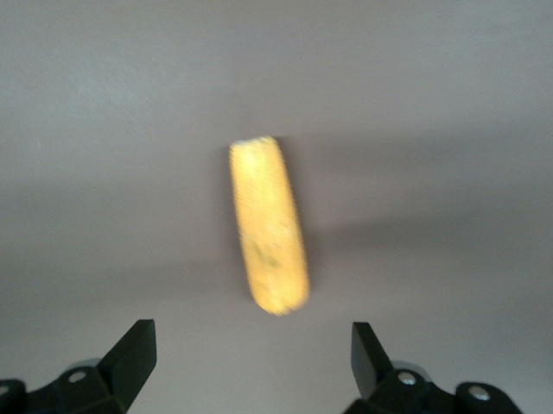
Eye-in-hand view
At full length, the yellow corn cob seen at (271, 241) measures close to 152 millimetres.
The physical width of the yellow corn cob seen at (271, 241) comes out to 48 millimetres.
